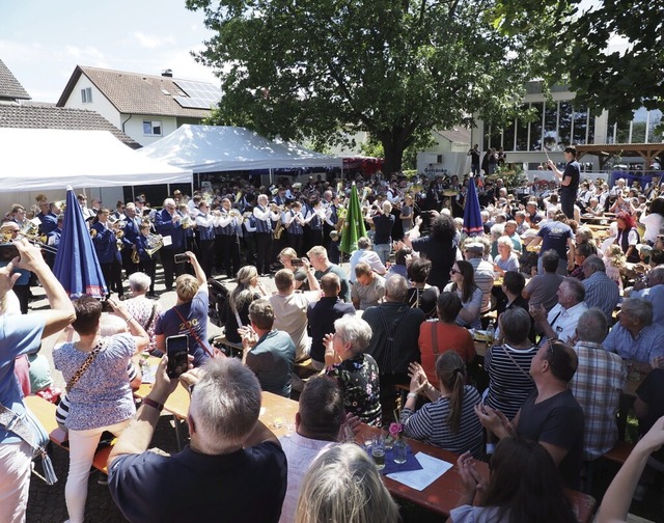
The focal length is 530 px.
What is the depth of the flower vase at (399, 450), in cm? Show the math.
Endpoints: (399, 436), (400, 464)
Real span ≈ 18.1 cm
Span in the image = √((400 − 399)² + (464 − 436)²) = 28 px
Depth = focal length × real span / span in the image = 530 × 18.1 / 28 = 342.6 cm
